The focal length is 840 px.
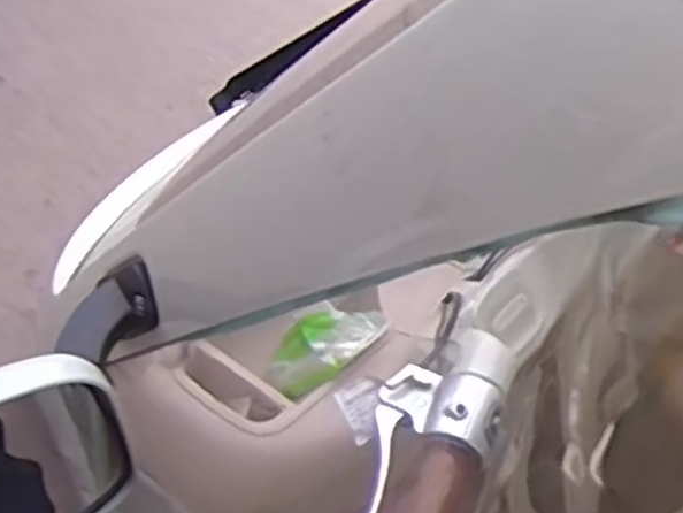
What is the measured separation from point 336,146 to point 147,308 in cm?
23.0

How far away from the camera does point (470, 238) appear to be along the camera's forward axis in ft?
0.834

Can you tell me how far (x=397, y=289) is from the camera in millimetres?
773

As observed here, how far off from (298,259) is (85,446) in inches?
11.90

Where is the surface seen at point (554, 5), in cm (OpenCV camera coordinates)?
(5.3, -6.3, 21.0)

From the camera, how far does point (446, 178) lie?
10.22 inches

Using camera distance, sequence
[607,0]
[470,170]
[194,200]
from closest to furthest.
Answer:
[607,0]
[470,170]
[194,200]

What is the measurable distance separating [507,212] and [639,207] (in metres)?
0.043

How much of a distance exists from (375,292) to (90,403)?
0.294m

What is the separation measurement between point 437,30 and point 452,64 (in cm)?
1.2

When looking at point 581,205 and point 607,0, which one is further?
point 581,205

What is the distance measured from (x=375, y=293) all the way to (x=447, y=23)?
529 mm

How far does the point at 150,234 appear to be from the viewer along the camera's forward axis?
1.619 ft

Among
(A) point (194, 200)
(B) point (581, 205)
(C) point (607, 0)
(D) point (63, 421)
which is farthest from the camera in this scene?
(D) point (63, 421)

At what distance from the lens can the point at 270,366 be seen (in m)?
0.779

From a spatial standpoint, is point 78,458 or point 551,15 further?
point 78,458

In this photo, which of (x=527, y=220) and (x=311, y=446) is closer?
(x=527, y=220)

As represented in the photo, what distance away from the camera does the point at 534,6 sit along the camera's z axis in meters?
0.217

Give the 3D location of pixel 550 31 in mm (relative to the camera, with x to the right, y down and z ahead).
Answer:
(53, -58, 214)

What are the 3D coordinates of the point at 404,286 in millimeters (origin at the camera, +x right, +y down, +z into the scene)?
(57, 28, 771)

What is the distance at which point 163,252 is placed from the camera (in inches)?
18.88

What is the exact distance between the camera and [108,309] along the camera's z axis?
50.2 cm

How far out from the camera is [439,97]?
0.255 m
